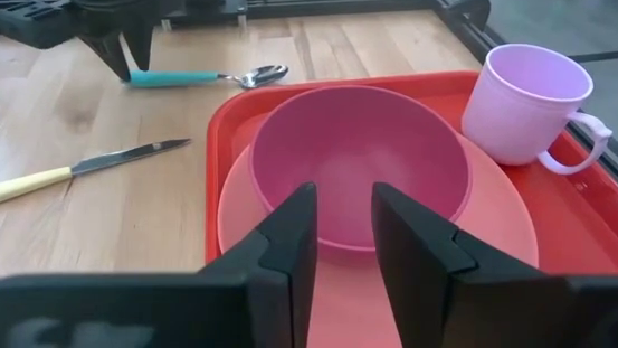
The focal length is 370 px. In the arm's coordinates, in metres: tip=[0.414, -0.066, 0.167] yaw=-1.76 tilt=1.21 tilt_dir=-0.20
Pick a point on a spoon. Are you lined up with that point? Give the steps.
Spoon: pixel (197, 77)
Where the gripper would land if lowered vertically: below the image
Offset right in the image: about -0.142 m
Offset up in the image: about 0.305 m
Image right, in the arm's axes = (cos(yaw), sin(yaw)) = (cos(-1.76), sin(-1.76)) = (-0.188, -0.982)
Image up, in the arm's axes = (-sin(yaw), cos(yaw)) = (0.982, -0.188)
Move = offset right * image right + offset up * image up = -0.142 * (-0.188, -0.982) + 0.305 * (0.982, -0.188) = (0.326, 0.082) m
Target = tip + move = (0.414, -0.066) + (0.326, 0.082) = (0.740, 0.016) m
Distance to move = sqrt(0.326^2 + 0.082^2) = 0.336 m
Lined up (within 0.02 m)? 0.336 >= 0.02, so no
